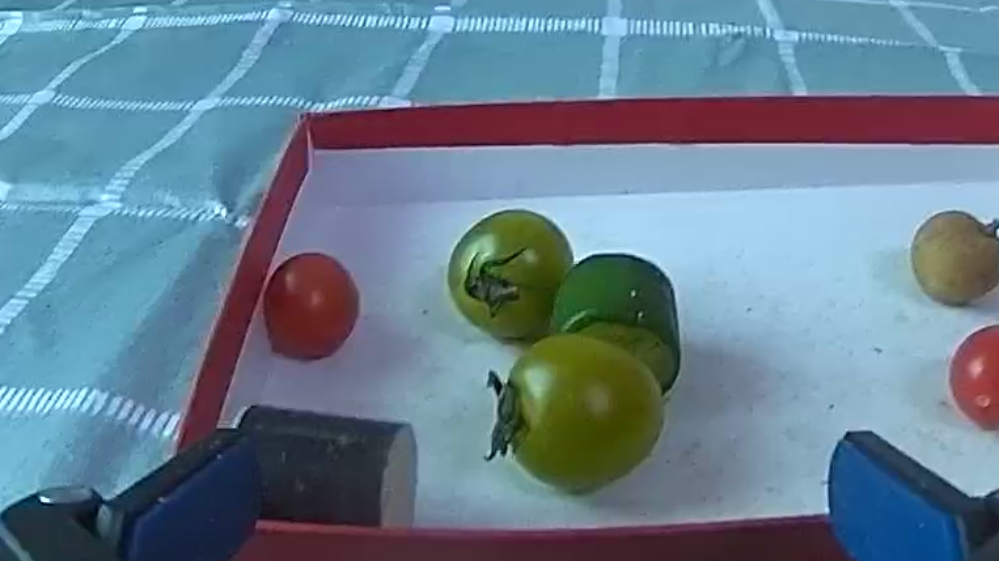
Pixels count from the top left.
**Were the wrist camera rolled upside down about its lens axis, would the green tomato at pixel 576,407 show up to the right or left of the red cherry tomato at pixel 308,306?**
left

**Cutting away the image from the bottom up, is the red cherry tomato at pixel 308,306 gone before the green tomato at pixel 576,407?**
no

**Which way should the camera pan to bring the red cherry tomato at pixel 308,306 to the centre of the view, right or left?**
left

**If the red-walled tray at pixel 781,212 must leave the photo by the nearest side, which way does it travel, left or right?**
right

